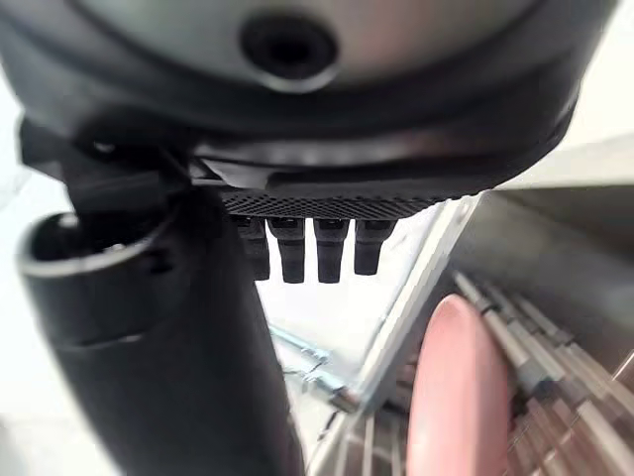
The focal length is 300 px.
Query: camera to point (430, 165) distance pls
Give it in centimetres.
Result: Its depth is about 5.6 centimetres.
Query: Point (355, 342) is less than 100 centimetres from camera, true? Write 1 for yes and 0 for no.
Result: 1
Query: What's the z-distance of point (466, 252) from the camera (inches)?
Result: Point (466, 252) sits about 12.7 inches away.
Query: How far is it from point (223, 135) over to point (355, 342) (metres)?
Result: I get 0.583 metres.
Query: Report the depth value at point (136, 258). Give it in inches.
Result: Its depth is about 1.9 inches.
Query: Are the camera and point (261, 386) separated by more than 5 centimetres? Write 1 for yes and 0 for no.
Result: 1
